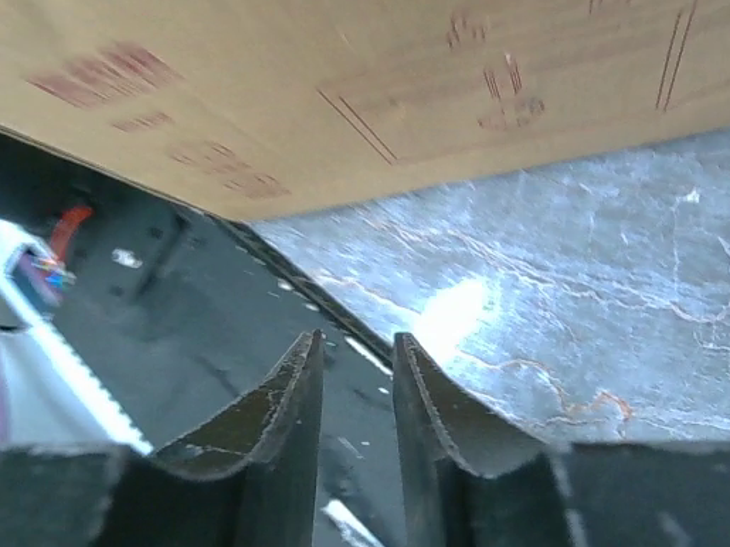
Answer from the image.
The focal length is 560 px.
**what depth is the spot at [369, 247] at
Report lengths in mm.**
Maybe 269 millimeters.

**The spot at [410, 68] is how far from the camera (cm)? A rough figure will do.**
Estimated at 16 centimeters.

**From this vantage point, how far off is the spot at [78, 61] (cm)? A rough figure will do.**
Roughly 14 centimeters.

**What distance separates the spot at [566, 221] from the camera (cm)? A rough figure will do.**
24 centimeters, roughly.

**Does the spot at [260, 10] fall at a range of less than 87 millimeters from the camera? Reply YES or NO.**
NO

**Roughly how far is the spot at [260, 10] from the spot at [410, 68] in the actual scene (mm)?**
Straight line: 47 millimeters.

